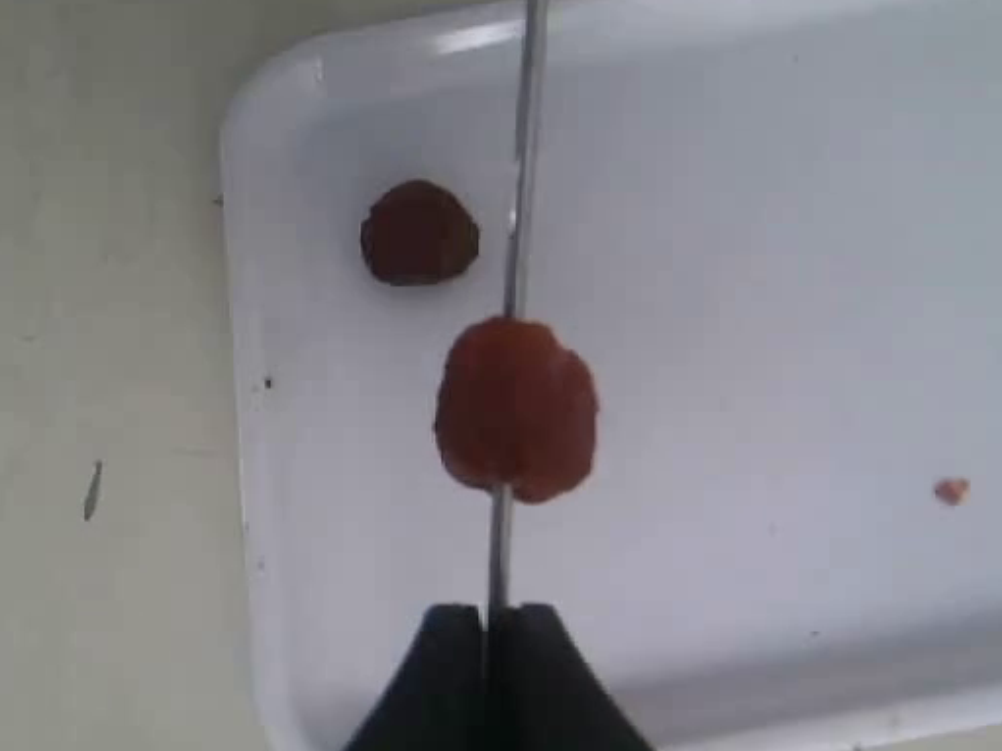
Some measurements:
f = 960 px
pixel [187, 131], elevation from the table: 0 cm
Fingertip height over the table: 8 cm
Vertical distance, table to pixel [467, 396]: 10 cm
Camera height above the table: 20 cm
